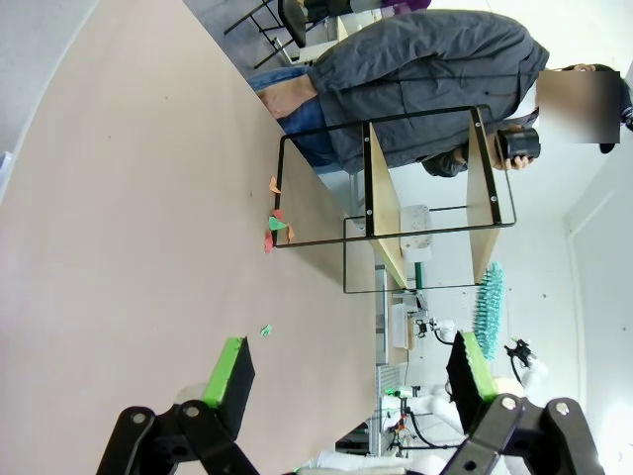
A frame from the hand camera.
Q: I want to know how far pixel (461, 298) is from the camera.
A: 3.40 m
Q: Tell me the distance from the viewpoint to pixel (51, 448).
A: 0.17 m
Q: What's the z-distance of pixel (406, 376) from the camera?
A: 3.14 m
Q: Which one is farther, camera-wise: pixel (485, 173) or pixel (527, 177)?
A: pixel (527, 177)
